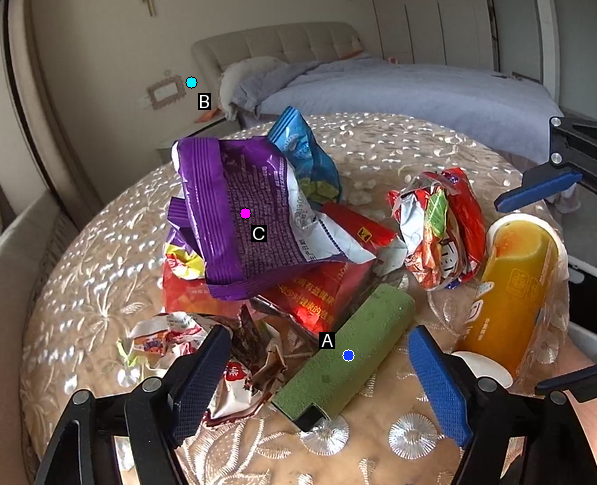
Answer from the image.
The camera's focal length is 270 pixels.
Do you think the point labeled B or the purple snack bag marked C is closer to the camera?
purple snack bag marked C
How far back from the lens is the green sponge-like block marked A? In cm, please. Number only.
11.9
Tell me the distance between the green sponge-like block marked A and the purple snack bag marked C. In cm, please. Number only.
8.1
